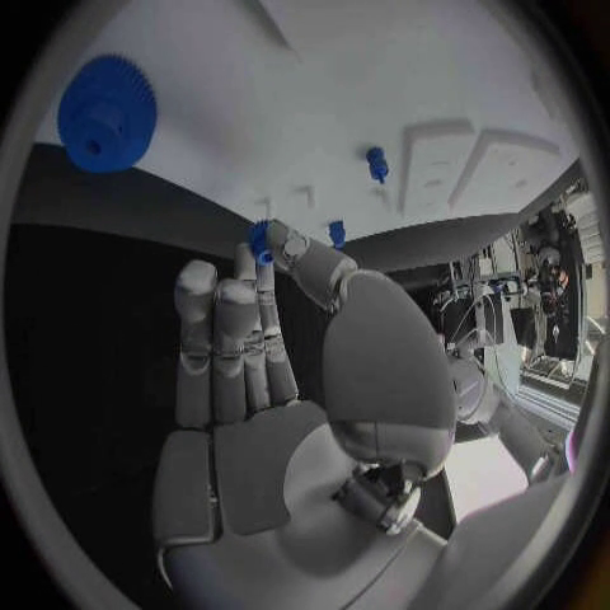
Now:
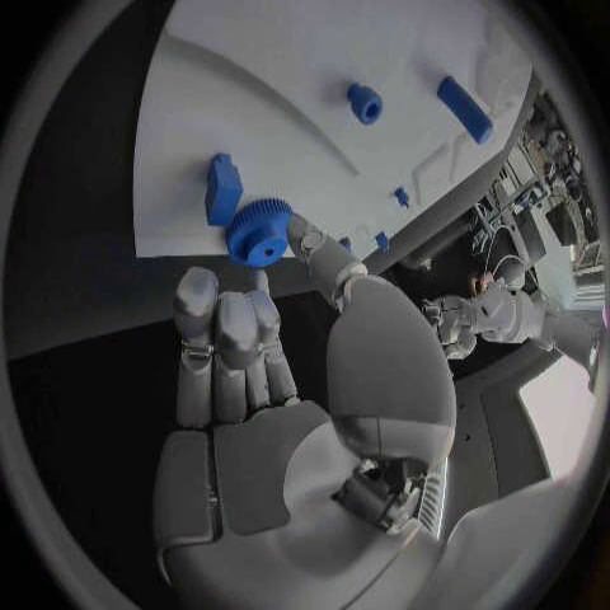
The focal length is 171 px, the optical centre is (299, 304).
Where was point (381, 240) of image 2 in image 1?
[337, 232]
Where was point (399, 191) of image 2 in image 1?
[376, 153]
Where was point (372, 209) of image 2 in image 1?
[325, 162]
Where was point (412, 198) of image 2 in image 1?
[393, 187]
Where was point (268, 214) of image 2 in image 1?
moved
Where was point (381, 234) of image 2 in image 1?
[339, 224]
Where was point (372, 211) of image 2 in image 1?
[325, 168]
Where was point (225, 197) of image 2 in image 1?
moved
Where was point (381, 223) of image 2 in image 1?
[340, 203]
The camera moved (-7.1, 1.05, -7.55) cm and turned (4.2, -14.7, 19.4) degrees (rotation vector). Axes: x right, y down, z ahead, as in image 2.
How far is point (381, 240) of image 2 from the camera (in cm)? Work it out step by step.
Same point in image 1: (337, 232)
Lens distortion: too large to triangulate
Depth by eye ≈ 26.6 cm
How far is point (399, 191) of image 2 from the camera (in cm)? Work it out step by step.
Same point in image 1: (376, 153)
Lens distortion: too large to triangulate
Depth by eye ≈ 16.5 cm
